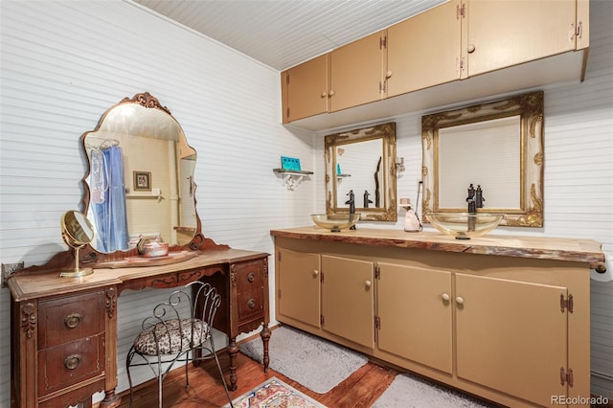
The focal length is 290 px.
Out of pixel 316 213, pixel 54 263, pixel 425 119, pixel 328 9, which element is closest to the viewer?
pixel 54 263

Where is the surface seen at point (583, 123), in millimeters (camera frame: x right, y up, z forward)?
(1803, 526, 1878)

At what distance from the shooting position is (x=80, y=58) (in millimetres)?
1768

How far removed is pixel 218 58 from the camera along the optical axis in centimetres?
247

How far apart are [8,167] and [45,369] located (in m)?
1.06

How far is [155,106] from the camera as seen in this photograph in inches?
81.6

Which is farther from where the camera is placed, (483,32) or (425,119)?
(425,119)

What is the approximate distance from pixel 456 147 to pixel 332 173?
4.10ft

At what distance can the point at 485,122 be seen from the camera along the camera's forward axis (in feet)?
7.27

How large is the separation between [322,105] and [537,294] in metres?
2.06

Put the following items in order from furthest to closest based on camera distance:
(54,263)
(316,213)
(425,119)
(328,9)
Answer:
1. (316,213)
2. (425,119)
3. (328,9)
4. (54,263)

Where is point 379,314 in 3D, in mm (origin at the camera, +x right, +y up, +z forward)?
(550, -830, 2166)

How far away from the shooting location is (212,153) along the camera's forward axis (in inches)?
95.1

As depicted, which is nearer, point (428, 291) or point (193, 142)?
point (428, 291)

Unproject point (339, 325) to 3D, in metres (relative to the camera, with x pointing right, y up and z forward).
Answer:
(0.28, -1.01, 2.41)

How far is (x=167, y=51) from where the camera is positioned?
216 centimetres

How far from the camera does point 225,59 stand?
2.52 metres

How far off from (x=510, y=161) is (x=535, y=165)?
0.49ft

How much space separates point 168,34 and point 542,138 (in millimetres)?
2798

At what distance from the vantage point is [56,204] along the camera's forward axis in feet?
5.50

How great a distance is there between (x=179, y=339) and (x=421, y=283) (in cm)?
155

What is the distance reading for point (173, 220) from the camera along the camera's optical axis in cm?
214

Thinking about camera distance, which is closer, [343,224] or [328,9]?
[328,9]
